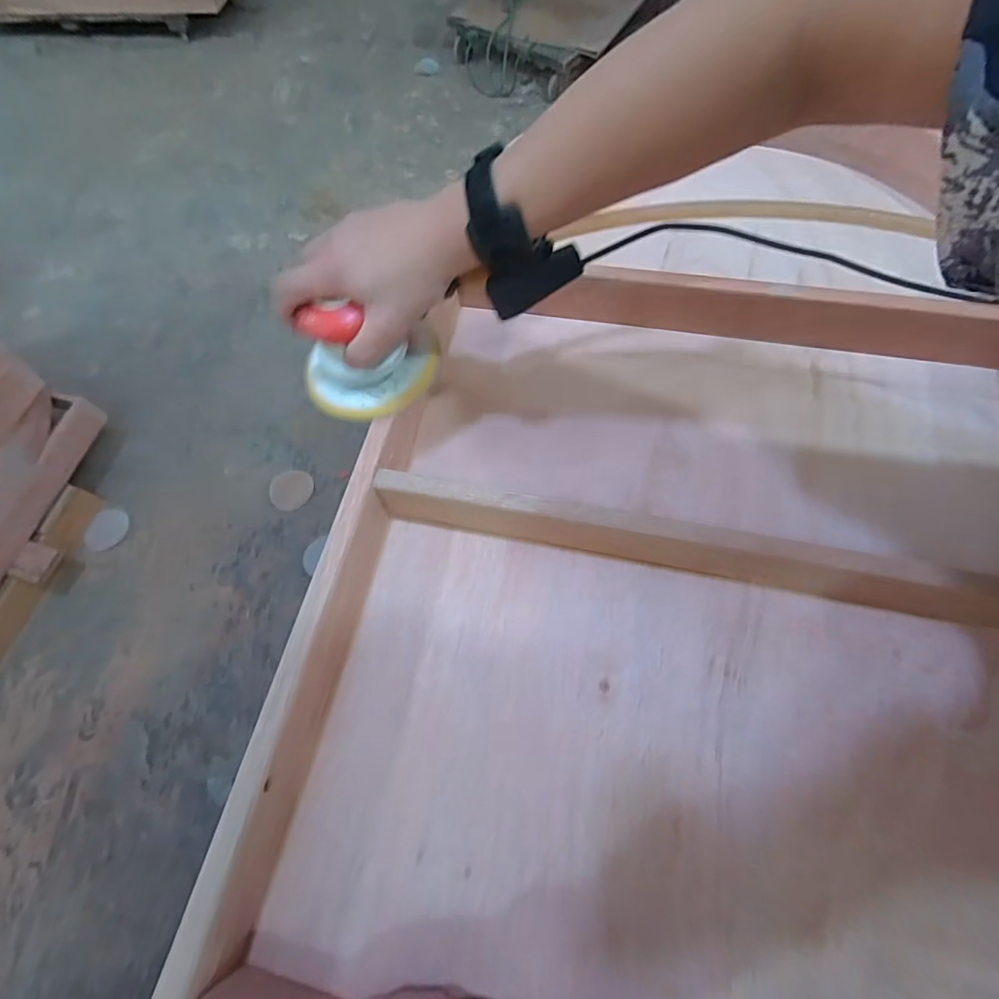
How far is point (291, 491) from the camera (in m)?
1.321
